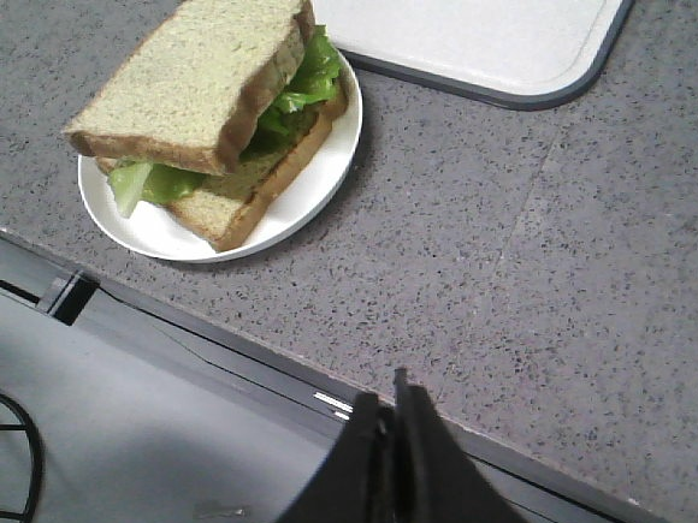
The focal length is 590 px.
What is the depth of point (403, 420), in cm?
9.8
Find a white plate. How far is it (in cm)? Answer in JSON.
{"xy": [306, 194], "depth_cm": 35.5}
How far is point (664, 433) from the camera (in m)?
0.27
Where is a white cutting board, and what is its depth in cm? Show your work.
Position in the image: (481, 36)
Edges: (348, 55), (608, 55)
Size in the image = 608 − 348 = 260 px
Actual size ≈ 16.6 cm
Distance from the camera = focal length × actual size ÷ size in the image = 590 × 16.6 ÷ 260 = 37.7 cm
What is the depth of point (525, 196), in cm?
33.9
